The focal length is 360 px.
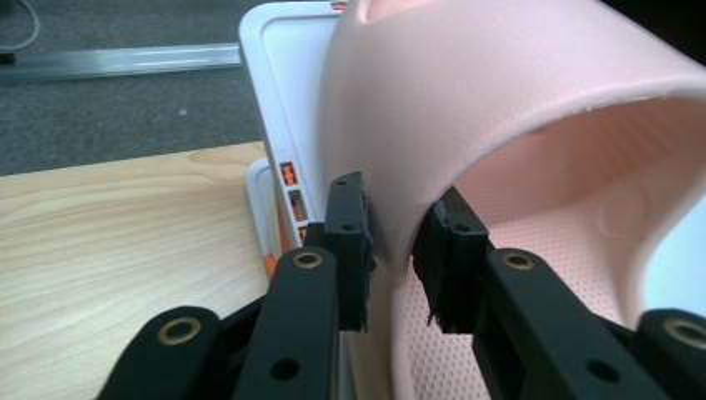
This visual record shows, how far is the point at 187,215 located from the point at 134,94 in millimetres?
928

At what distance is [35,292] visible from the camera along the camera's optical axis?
0.815 feet

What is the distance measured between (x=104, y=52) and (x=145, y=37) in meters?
0.12

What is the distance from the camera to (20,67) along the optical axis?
0.96 m

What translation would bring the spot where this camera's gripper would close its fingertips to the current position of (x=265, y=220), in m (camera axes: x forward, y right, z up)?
(0.185, -0.082, -0.015)

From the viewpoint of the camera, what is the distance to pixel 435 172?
0.290ft

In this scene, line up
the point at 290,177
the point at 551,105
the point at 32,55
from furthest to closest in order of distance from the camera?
the point at 32,55 > the point at 290,177 > the point at 551,105

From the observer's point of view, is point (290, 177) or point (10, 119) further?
point (10, 119)

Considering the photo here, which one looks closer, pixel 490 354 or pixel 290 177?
pixel 490 354

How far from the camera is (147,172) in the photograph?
29.7 cm

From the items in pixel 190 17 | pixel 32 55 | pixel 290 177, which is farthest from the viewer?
pixel 190 17

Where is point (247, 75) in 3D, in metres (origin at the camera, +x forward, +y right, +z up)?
(0.160, -0.047, 0.055)

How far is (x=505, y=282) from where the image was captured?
0.220ft

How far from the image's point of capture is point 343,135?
0.432 ft

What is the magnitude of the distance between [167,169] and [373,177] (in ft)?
0.84

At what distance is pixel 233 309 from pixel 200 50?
106.2 centimetres

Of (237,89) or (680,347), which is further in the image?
(237,89)

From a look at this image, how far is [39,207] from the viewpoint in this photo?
268 millimetres

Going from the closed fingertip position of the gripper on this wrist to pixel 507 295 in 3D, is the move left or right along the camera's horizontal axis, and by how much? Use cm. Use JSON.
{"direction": "right", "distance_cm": 1.8}

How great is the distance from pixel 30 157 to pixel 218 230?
0.92 m

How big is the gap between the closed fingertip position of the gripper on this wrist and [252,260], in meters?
0.21

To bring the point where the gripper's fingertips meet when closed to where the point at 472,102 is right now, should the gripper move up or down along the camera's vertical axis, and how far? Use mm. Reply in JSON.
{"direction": "up", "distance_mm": 26}

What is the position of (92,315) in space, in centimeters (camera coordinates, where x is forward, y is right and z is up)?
(25.2, -18.3, -8.1)

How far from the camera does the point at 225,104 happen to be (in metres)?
1.08

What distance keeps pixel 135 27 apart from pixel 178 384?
1.33m

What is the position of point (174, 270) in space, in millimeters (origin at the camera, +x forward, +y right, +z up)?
(275, -137, -54)

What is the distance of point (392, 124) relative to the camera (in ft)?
0.34
